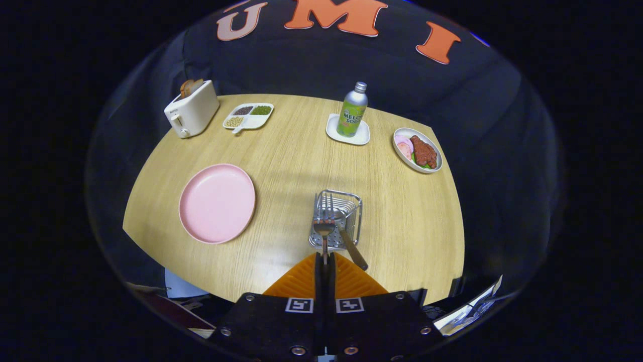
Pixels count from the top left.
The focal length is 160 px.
Prompt: Locate a pink plate and estimate the distance from the camera (cm).
Response: column 217, row 202, 32.2 centimeters

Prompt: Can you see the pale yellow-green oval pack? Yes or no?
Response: no

Prompt: Looking at this photo, what's the depth of the surface at column 210, row 280?
Response: about 23.5 centimeters

Prompt: Find the depth of the green bottle.
Response: about 37.9 centimeters

Prompt: The wooden table at column 282, row 151 is less than 21 centimeters from camera, true? Yes or no?
Response: no

Prompt: What's the depth of the metal fork in this frame?
Response: about 18.3 centimeters

